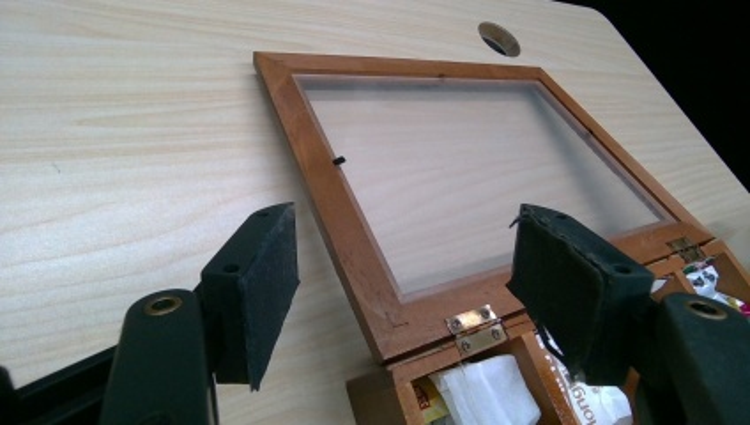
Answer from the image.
Prompt: Tell me how wide the hinge located at (478, 330) is.
Response: 1.6 cm

Prompt: Depth comparison between the hinge located at (478, 330) and the lid located at (434, 144): which is farther?
Response: the lid

